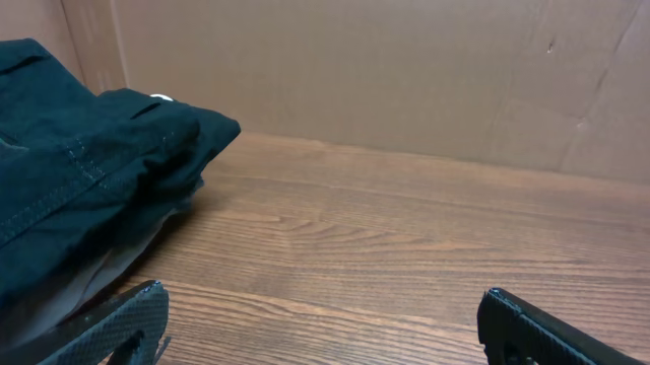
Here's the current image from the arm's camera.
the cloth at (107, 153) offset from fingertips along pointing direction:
0.133m.
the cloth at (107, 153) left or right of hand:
Left.
